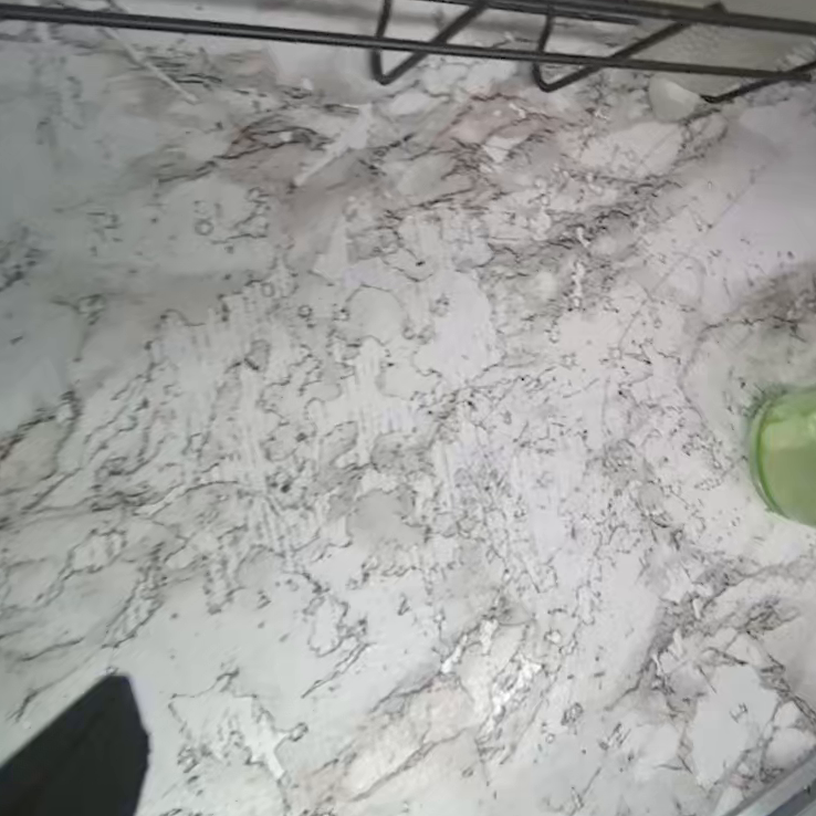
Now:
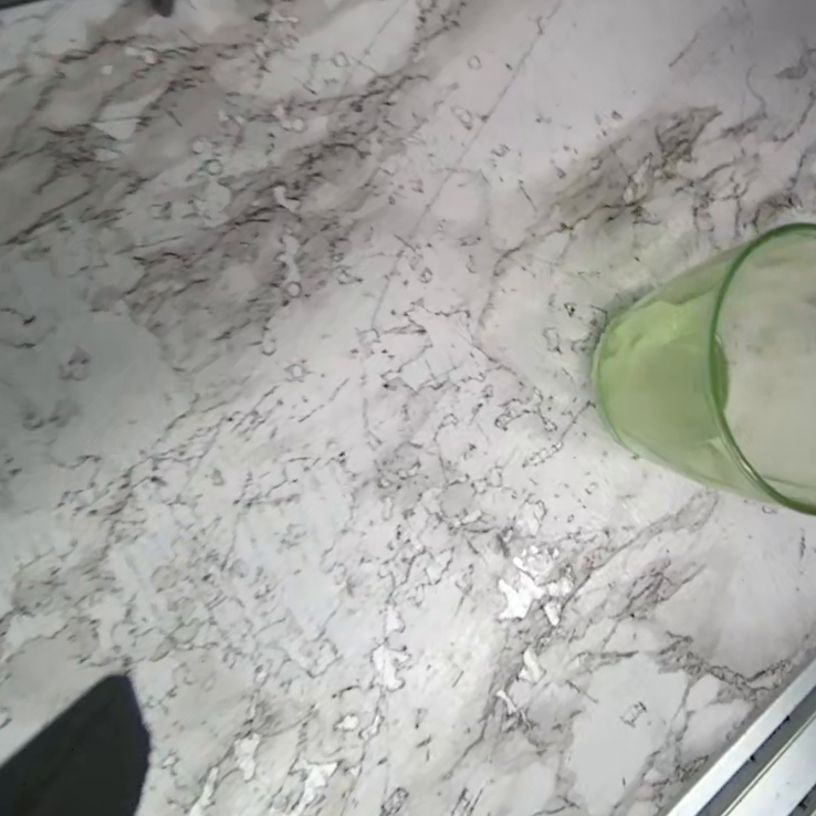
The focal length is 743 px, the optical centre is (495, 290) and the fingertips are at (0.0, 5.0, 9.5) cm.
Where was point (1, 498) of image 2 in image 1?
[378, 379]
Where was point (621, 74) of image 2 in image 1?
[798, 227]
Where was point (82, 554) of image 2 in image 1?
[417, 440]
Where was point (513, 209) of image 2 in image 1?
[717, 297]
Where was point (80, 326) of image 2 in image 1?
[447, 279]
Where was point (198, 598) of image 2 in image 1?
[479, 501]
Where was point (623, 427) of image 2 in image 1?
[769, 480]
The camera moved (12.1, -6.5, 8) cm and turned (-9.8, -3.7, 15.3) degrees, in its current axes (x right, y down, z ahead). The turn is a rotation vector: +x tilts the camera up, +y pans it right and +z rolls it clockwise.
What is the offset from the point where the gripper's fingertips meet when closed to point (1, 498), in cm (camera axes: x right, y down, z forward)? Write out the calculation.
In image 1: (378, 379)
Lens distortion: small
With the camera's turn undone = (378, 379) rotated by (9.8, 3.7, -15.3) degrees = (437, 274)
Shift in x = 437 - 1 = 436 px
Pixels from centre = 437 - 495 = -58 px
Depth = (focal length · move right - pixels from centre · move ahead) / shift = (743 · 12.1 - (-58) · 8) / 436 = (8990.3 - (-464)) / 436 = 9454.3 / 436 = 21.7 cm
Right of the camera ≈ -14.5 cm
Down from the camera ≈ 5.7 cm
From the fingertips = (right, down, depth) - fingertips = (-14.5, 5.7, 21.7) - (0.0, 5.0, 9.5) = (-14.5, 0.7, 12.2) cm
Between the fingers? no
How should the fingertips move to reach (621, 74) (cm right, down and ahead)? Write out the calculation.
In image 1: (798, 227)
Lens distortion: small
With the camera's turn undone = (798, 227) rotated by (9.8, 3.7, -15.3) degrees = (821, 2)
Shift in x = 821 - 621 = 200 px
Pixels from centre = 821 - 495 = 326 px
Depth = (focal length · move right - pixels from centre · move ahead) / shift = (743 · 12.1 - 326 · 8) / 200 = (8990.3 - 2608) / 200 = 6382.3 / 200 = 31.9 cm
Right of the camera ≈ 5.4 cm
Down from the camera ≈ -8.7 cm
From the fingertips = (right, down, depth) - fingertips = (5.4, -8.7, 31.9) - (0.0, 5.0, 9.5) = (5.4, -13.7, 22.4) cm
Between the fingers? no
